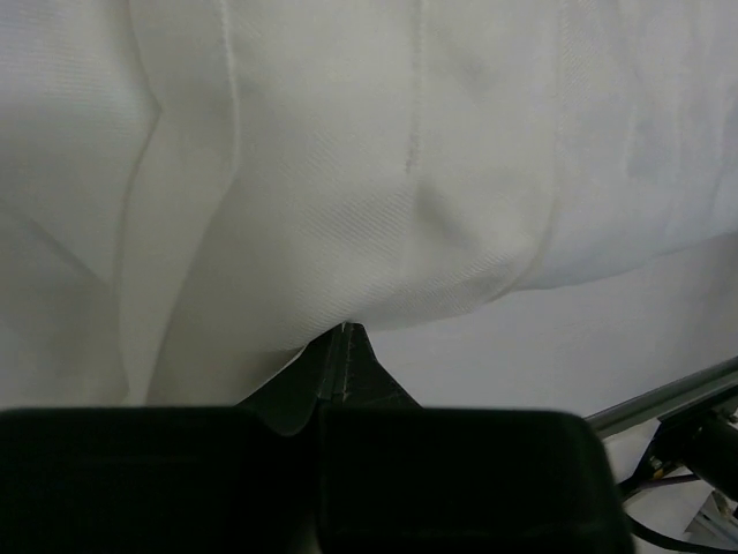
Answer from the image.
**What's the camera depth reading for the surface at (19,176)? In inches, please. Format: JSON**
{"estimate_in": 4.1}

**Figure out whether the surface at (30,67) or the surface at (662,515) is nearer the camera. Format: JSON**
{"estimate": "surface at (30,67)"}

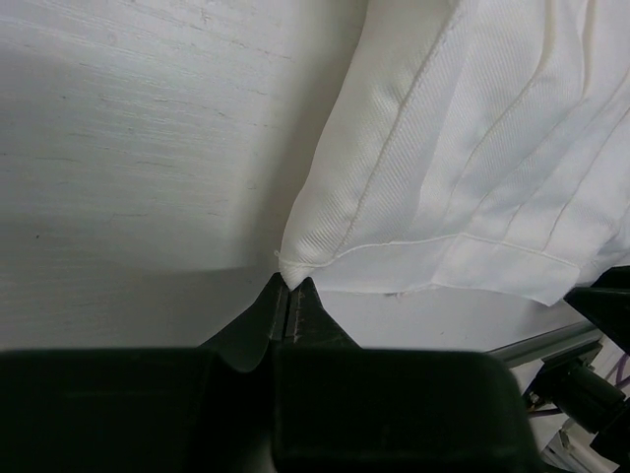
**What's the camera depth reading for the surface at (578,400)? In inches, please. Format: JSON**
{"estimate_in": 17.4}

**Figure out whether the surface at (37,169) or the surface at (344,328) is nearer the camera. Format: JSON**
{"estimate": "surface at (37,169)"}

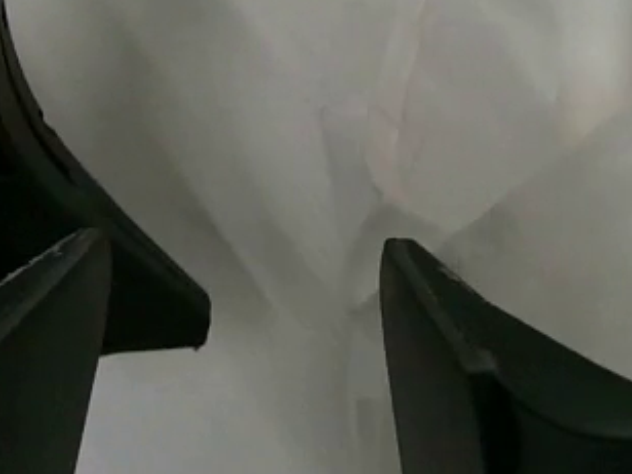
**What's the camera depth reading for the surface at (220,433)? In inches, please. Format: JSON**
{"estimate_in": 13.6}

**Figure out whether the surface at (62,415) or the surface at (561,366) is nearer the camera. Format: JSON**
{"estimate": "surface at (561,366)"}

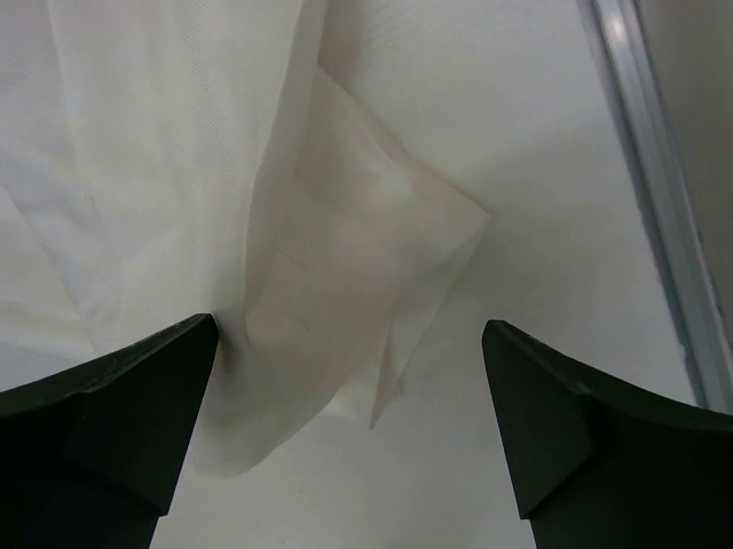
**What's the camera depth reading for the surface at (403,254)? In inches, please. Format: JSON**
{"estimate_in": 8.9}

